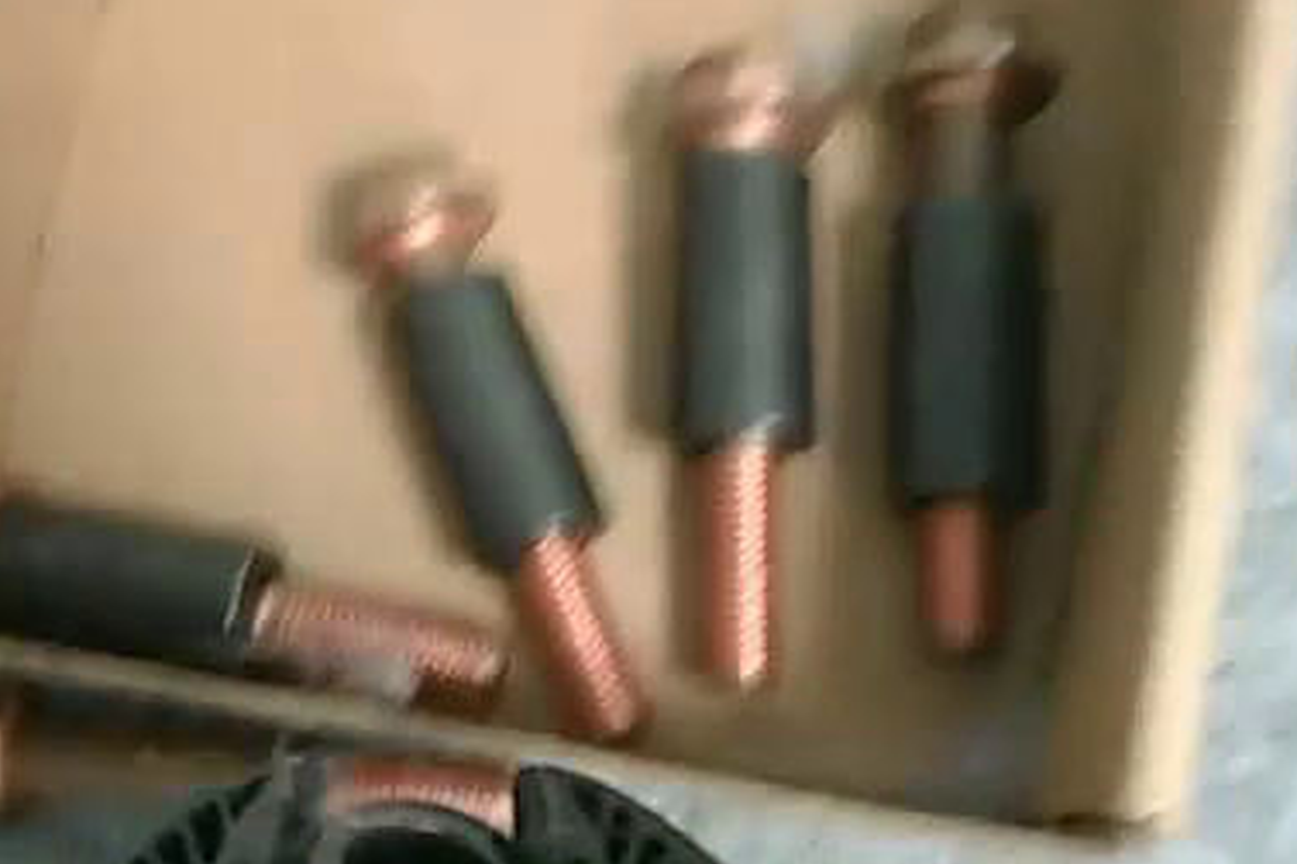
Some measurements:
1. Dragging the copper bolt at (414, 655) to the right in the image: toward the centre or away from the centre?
toward the centre
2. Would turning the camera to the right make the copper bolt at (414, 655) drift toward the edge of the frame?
yes
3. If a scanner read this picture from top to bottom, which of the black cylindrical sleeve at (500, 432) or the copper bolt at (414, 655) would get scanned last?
the copper bolt
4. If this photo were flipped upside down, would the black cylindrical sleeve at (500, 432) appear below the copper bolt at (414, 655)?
yes
